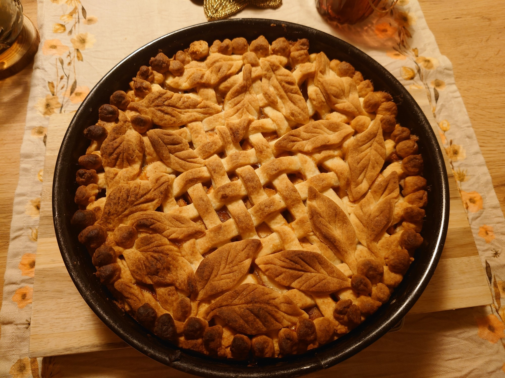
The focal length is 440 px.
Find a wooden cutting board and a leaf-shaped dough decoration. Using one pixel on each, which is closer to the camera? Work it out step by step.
Wooden cutting board: at (93, 335), depth ≈ 32.6 cm
Leaf-shaped dough decoration: at (255, 309), depth ≈ 28.6 cm
Compare the depths: 28.6 < 32.6
Answer: leaf-shaped dough decoration
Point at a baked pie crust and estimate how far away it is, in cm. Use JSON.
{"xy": [251, 197], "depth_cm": 31.7}
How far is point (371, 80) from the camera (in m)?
0.368
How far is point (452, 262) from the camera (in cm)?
35.1
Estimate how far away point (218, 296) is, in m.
0.296
